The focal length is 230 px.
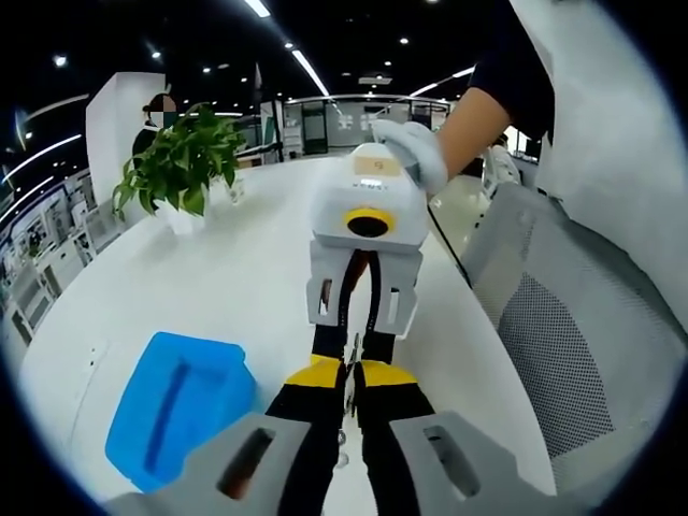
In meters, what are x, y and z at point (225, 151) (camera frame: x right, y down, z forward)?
(-0.297, -0.258, 0.443)

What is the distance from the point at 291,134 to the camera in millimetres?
5152

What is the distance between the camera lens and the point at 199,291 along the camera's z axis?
0.310m

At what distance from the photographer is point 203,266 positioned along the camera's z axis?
14.74 inches

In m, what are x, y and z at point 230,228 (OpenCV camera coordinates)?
(-0.301, -0.076, 0.520)

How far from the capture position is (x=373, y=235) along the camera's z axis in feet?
0.433

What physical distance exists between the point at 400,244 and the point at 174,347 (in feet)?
0.800

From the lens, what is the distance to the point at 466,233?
2.350 meters

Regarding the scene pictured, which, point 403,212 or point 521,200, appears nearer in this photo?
point 403,212

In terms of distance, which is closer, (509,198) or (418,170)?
(418,170)

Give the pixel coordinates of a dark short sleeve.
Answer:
(516, 65)

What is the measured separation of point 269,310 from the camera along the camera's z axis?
11.01 inches

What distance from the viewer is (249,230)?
19.71 inches

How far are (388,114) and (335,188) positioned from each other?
240.40 inches

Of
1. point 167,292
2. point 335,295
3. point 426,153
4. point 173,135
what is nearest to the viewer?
point 426,153

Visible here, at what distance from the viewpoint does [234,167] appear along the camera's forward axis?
0.526 meters

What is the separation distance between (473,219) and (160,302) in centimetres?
315.7

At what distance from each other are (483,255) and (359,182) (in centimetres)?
29.2
